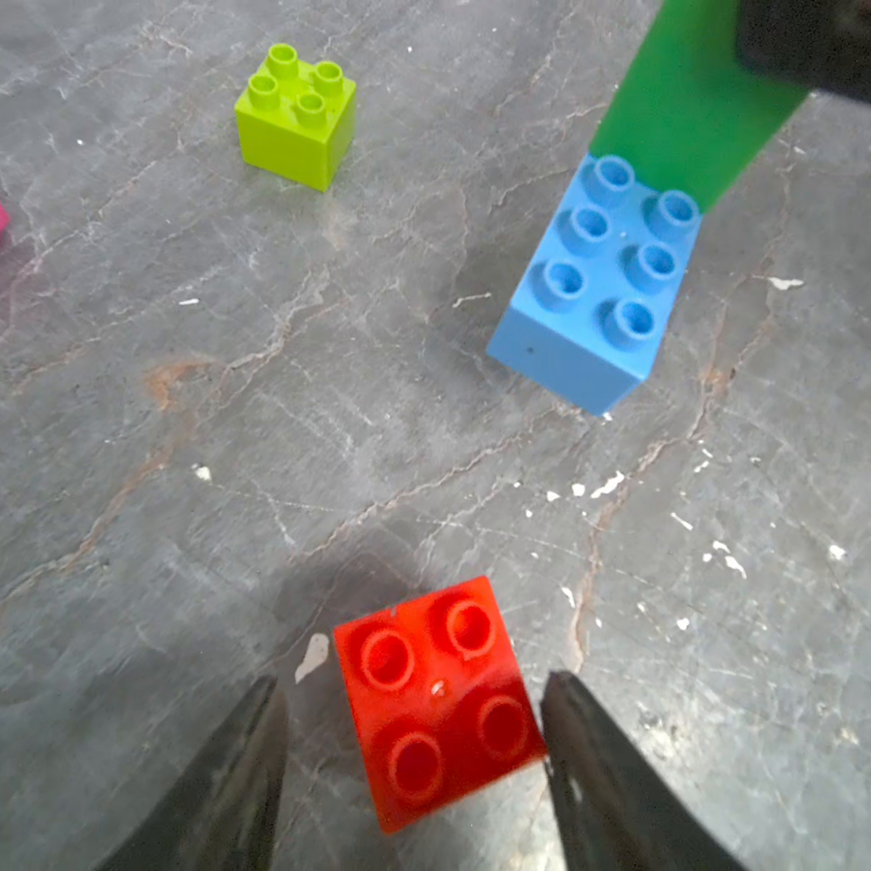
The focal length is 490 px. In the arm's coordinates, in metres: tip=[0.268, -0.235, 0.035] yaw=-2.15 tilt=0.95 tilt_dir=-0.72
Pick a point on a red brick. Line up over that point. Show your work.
Red brick: pixel (436, 700)
Spot straight below the gripper: (413, 713)
Error right in the picture: about 0.002 m
Error up in the picture: about 0.002 m
Picture right, in the arm's axes = (cos(yaw), sin(yaw)) = (cos(-2.15), sin(-2.15)) = (-0.547, -0.837)
Picture up, in the arm's axes = (-sin(yaw), cos(yaw)) = (0.837, -0.547)
Move = error right * picture right + error up * picture up = 0.002 * (-0.547, -0.837) + 0.002 * (0.837, -0.547) = (0.001, -0.003) m
Target = tip + move = (0.268, -0.235) + (0.001, -0.003) = (0.269, -0.238) m
Length of the move = sqrt(0.001^2 + (-0.003)^2) = 0.003 m
Already lined up (within 0.02 m)? 0.003 < 0.02, so yes
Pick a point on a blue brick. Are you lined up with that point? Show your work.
Blue brick: pixel (587, 303)
Spot straight below the gripper: (413, 713)
Error right in the picture: about 0.031 m
Error up in the picture: about 0.073 m
Picture right, in the arm's axes = (cos(yaw), sin(yaw)) = (cos(-2.15), sin(-2.15)) = (-0.547, -0.837)
Picture up, in the arm's axes = (-sin(yaw), cos(yaw)) = (0.837, -0.547)
Move = error right * picture right + error up * picture up = 0.031 * (-0.547, -0.837) + 0.073 * (0.837, -0.547) = (0.044, -0.066) m
Target = tip + move = (0.268, -0.235) + (0.044, -0.066) = (0.312, -0.301) m
Length of the move = sqrt(0.044^2 + (-0.066)^2) = 0.079 m
Lined up (within 0.02 m)? 0.079 >= 0.02, so no
